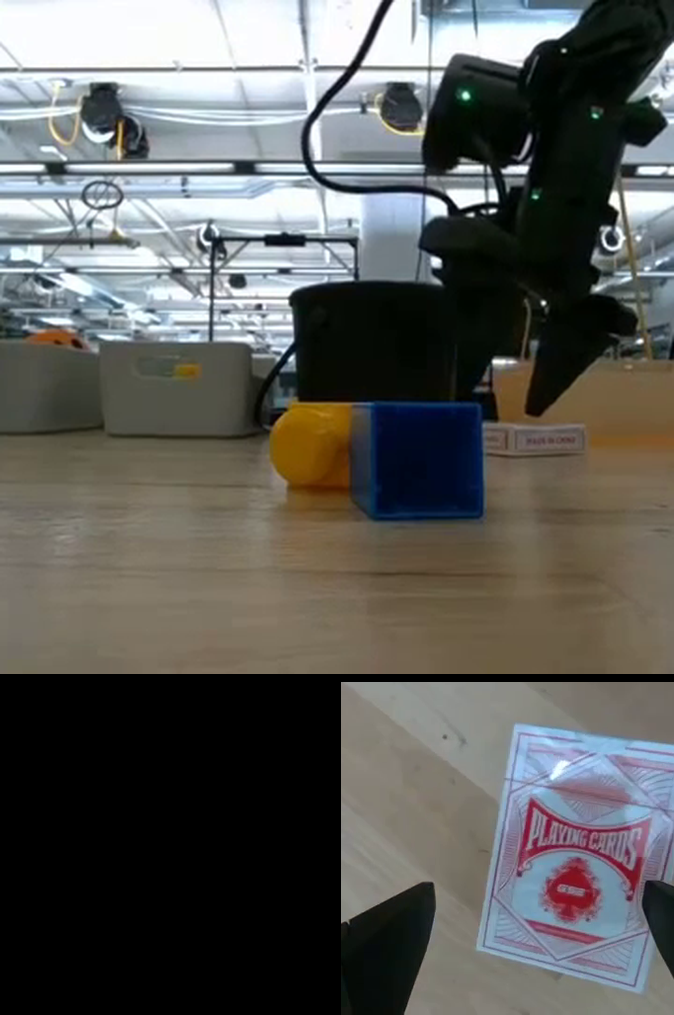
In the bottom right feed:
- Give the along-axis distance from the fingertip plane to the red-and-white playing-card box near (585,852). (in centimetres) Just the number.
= 0.9
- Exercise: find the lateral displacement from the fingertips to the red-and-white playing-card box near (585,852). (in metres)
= right: 0.017
